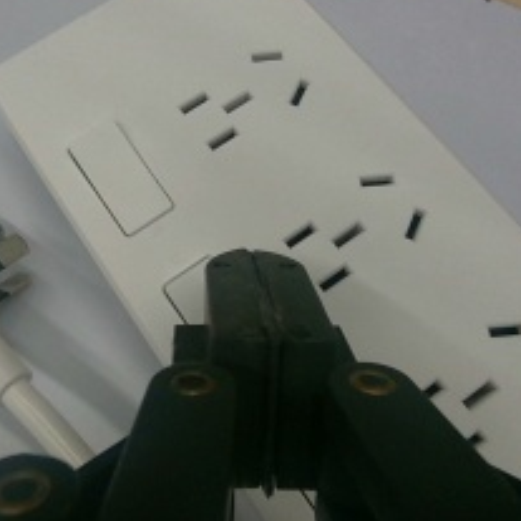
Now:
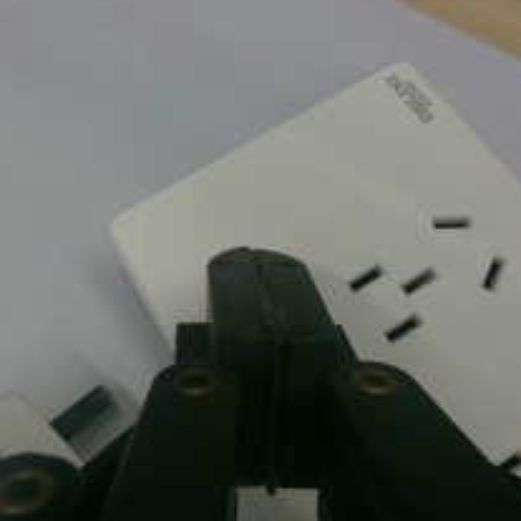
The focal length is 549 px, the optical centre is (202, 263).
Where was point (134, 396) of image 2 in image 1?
[22, 234]
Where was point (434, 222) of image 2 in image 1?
[253, 57]
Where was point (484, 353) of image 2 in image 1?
[287, 153]
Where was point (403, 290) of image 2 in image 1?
[225, 110]
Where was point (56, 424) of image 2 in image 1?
out of view
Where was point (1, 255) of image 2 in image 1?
out of view
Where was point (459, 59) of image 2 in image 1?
out of view
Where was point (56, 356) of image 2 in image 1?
out of view
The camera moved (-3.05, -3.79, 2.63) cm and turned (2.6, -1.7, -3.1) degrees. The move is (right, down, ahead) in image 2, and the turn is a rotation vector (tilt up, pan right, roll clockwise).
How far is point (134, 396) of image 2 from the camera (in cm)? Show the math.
Match in image 1: (22, 234)
Lens distortion: small
With the camera's turn undone = (22, 234) rotated by (-2.6, 1.7, 3.1) degrees = (41, 250)
Disparity in y = 250 - 396 = -146 px
Pixels from centre = 250 - 263 = -13 px
Depth = (focal length * move down - pixels from centre * move ahead) / disparity = (549 * (-3.79) - (-13) * 2.63) / (-146) = (-2080.71 - (-34.19)) / (-146) = -2046.52 / (-146) = 14.0 cm
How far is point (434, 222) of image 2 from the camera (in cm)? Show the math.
Match in image 1: (253, 57)
Lens distortion: small
With the camera's turn undone = (253, 57) rotated by (-2.6, 1.7, 3.1) degrees = (279, 88)
Disparity in x = 279 - 434 = -155 px
Pixels from centre = 279 - 202 = 77 px
Depth = (focal length * move right - pixels from centre * move ahead) / disparity = (549 * (-3.05) - 77 * 2.63) / (-155) = (-1674.45 - 202.51) / (-155) = -1876.96 / (-155) = 12.1 cm
